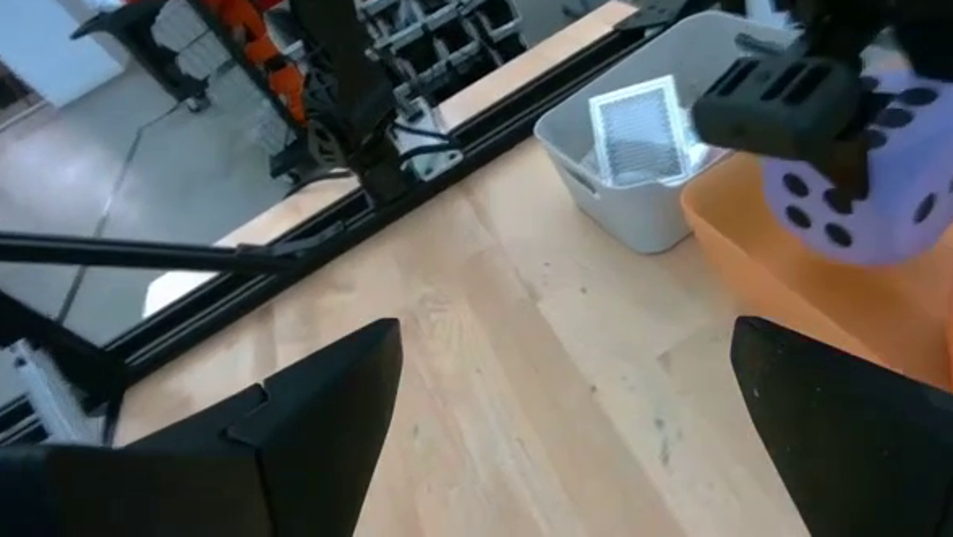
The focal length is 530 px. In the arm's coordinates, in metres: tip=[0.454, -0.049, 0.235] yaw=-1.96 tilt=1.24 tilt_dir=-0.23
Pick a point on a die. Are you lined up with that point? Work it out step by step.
Die: pixel (879, 154)
Going straight down, the gripper lands: below the image
Offset right in the image: about 0.130 m
Offset up in the image: about 0.145 m
Image right, in the arm's axes = (cos(yaw), sin(yaw)) = (cos(-1.96), sin(-1.96)) = (-0.379, -0.925)
Image up, in the arm's axes = (-sin(yaw), cos(yaw)) = (0.925, -0.379)
Move = offset right * image right + offset up * image up = 0.130 * (-0.379, -0.925) + 0.145 * (0.925, -0.379) = (0.085, -0.175) m
Target = tip + move = (0.454, -0.049) + (0.085, -0.175) = (0.539, -0.224) m
Length of the move = sqrt(0.085^2 + (-0.175)^2) = 0.195 m
Lined up (within 0.02 m)? 0.195 >= 0.02, so no
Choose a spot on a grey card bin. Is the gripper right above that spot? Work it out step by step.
Grey card bin: pixel (636, 197)
Going straight down, the gripper lands: below the image
Offset right in the image: about 0.014 m
Offset up in the image: about 0.225 m
Image right, in the arm's axes = (cos(yaw), sin(yaw)) = (cos(-1.96), sin(-1.96)) = (-0.379, -0.925)
Image up, in the arm's axes = (-sin(yaw), cos(yaw)) = (0.925, -0.379)
Move = offset right * image right + offset up * image up = 0.014 * (-0.379, -0.925) + 0.225 * (0.925, -0.379) = (0.203, -0.098) m
Target = tip + move = (0.454, -0.049) + (0.203, -0.098) = (0.657, -0.147) m
Length of the move = sqrt(0.203^2 + (-0.098)^2) = 0.225 m
Lined up (within 0.02 m)? 0.225 >= 0.02, so no
